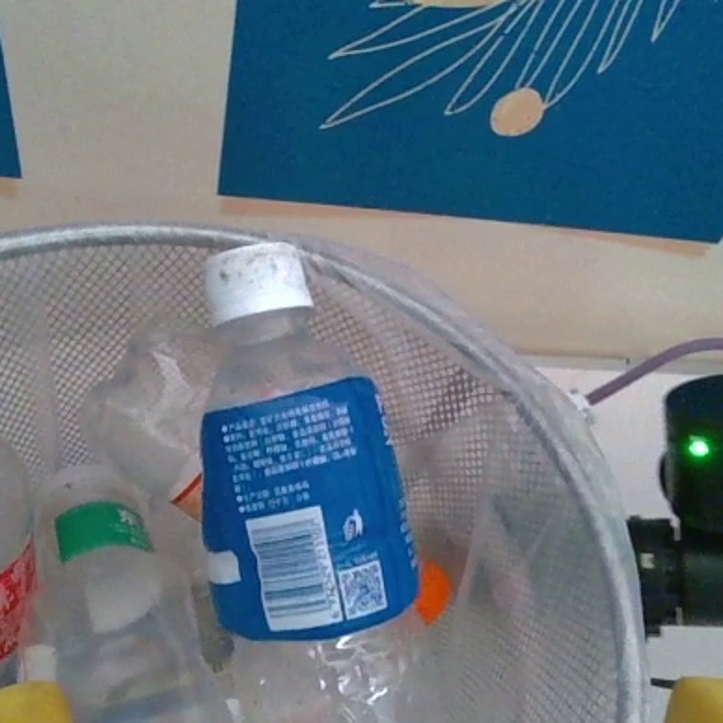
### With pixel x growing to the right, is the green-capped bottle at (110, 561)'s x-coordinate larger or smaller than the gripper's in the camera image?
smaller

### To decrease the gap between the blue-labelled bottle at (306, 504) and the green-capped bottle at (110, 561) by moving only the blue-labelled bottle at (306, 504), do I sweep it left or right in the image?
left

